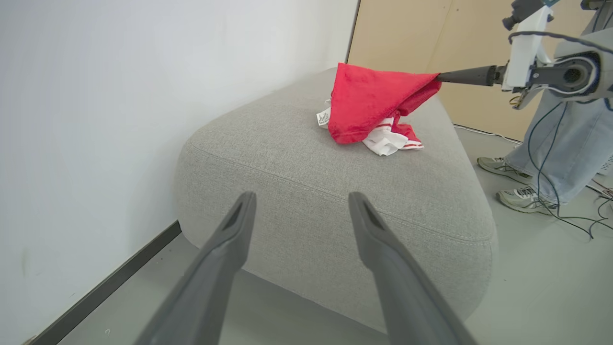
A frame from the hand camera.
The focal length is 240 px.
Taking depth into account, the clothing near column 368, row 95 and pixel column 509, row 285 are six hundred eighty-nine millimetres apart.
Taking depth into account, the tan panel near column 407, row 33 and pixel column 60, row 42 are one thousand six hundred seventy-eight millimetres apart.
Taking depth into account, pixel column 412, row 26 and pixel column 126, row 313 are one thousand eight hundred forty-four millimetres apart.
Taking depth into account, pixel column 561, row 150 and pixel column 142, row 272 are one thousand three hundred seventy-eight millimetres apart.
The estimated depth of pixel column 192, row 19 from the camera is four hundred thirty millimetres.
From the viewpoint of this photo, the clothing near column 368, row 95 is three hundred fifty-nine millimetres away.
